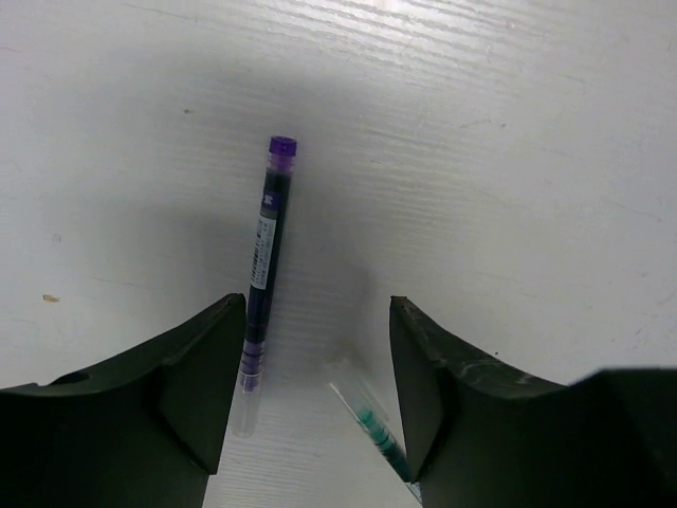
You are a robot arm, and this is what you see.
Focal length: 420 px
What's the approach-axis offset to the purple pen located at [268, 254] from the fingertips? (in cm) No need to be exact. 2
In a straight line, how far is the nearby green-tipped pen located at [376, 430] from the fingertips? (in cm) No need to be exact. 9
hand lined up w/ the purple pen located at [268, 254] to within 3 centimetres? yes
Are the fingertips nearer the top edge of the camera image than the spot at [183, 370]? yes
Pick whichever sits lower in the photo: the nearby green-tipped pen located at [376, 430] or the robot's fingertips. the nearby green-tipped pen located at [376, 430]
